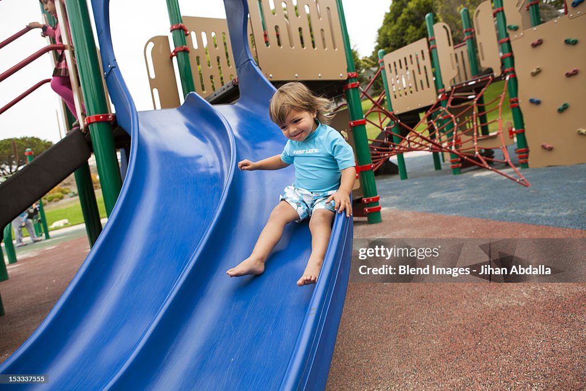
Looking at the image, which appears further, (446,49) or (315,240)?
(446,49)

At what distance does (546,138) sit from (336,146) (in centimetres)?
608

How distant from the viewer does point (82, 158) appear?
3061 mm

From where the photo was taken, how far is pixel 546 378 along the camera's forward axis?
145 centimetres

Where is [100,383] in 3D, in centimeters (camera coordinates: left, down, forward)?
(75, 73, 148)

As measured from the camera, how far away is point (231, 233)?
2111 mm

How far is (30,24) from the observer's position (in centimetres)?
356

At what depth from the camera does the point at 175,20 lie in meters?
4.89

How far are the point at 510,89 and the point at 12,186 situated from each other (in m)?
7.68

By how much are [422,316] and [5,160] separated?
1384 centimetres

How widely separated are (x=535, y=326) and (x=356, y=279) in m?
1.42

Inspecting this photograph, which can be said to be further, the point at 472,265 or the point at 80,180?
the point at 80,180

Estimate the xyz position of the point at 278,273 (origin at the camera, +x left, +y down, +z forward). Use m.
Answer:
(0.07, 0.35, 1.73)

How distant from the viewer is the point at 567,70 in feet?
19.6

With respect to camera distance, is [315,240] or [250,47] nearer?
[315,240]

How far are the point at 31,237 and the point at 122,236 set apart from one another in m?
12.0

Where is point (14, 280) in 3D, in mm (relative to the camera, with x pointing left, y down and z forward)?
(4152, 1272, 5645)

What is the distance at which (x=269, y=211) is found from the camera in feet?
7.34

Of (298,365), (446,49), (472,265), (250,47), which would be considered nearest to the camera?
(298,365)

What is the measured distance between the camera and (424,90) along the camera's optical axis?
8.70m

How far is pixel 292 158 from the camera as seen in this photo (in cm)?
212

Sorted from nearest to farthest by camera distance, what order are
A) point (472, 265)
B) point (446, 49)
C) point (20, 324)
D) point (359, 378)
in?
point (359, 378)
point (472, 265)
point (20, 324)
point (446, 49)

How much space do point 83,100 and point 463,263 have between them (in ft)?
10.6
